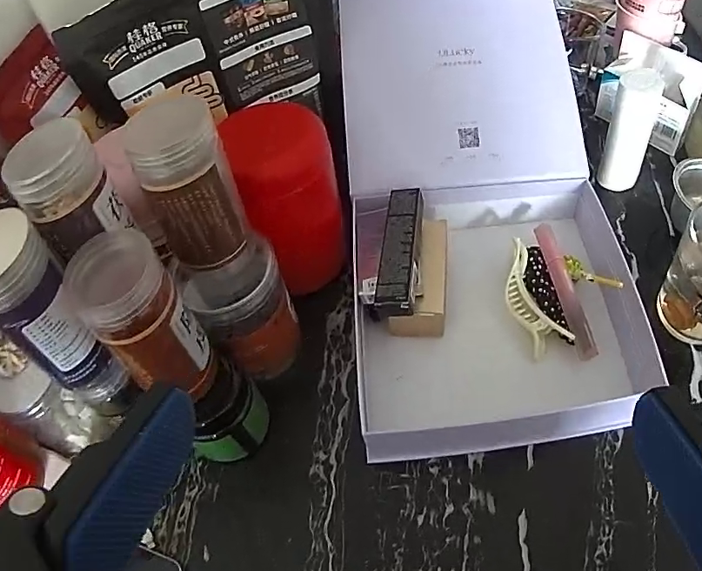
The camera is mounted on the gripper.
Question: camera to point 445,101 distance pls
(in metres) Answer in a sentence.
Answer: The camera sees point 445,101 at a depth of 0.468 m.

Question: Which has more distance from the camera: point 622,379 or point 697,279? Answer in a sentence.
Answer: Comparing how far point 697,279 and point 622,379 are from the camera, the farther is point 622,379.

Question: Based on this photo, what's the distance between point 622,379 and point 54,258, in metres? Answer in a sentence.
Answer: The Euclidean distance from point 622,379 to point 54,258 measures 0.422 m.

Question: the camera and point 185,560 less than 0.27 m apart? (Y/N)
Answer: N

